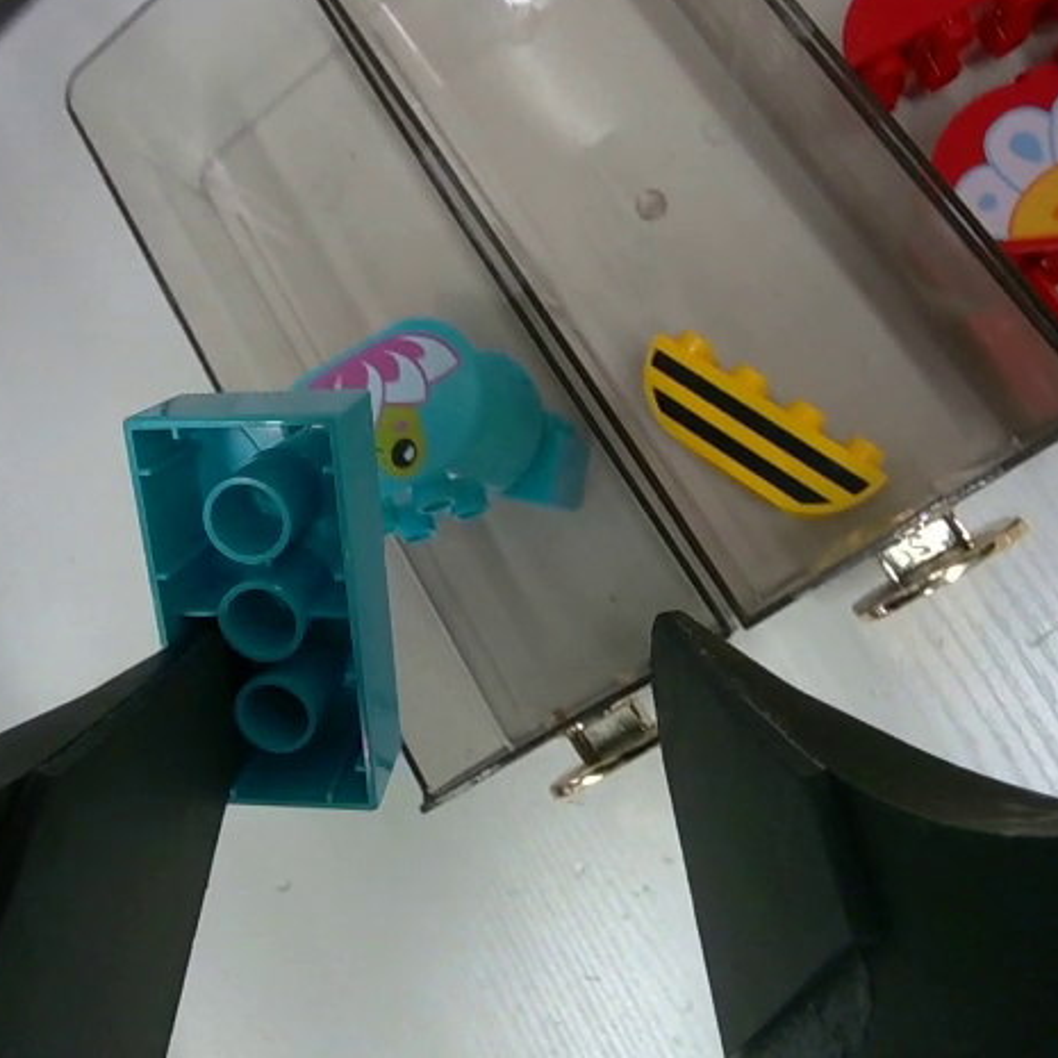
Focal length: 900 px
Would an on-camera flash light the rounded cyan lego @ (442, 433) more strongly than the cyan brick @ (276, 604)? no
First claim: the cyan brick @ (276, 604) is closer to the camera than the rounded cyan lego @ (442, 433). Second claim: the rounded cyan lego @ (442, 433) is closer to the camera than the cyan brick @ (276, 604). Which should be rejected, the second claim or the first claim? the second claim
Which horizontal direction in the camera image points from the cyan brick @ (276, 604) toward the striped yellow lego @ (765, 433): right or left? right
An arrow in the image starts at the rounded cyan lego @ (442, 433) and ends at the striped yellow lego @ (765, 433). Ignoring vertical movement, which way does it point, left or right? right
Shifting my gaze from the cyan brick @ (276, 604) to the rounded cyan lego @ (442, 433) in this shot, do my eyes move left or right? right
